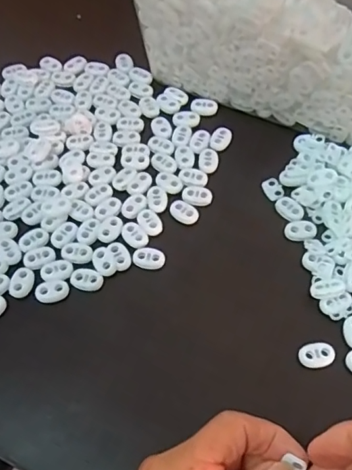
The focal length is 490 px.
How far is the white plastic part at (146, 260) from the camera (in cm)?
34.6
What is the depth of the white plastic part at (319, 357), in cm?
31.0
